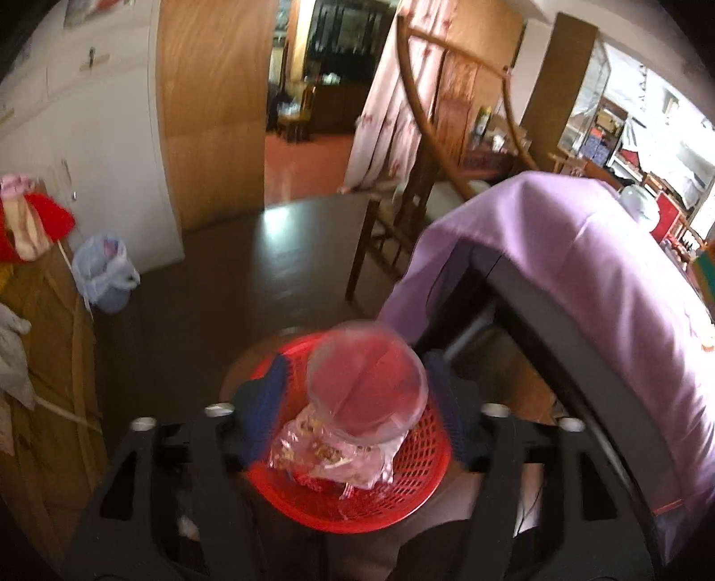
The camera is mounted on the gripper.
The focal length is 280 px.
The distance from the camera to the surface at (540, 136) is 179.8 cm.
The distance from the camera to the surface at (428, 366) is 10.5 cm.
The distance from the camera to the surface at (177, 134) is 91.6 cm.
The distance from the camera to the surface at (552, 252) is 20.4 cm.
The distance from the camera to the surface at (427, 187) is 59.1 cm.
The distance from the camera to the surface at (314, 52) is 247.7 cm.
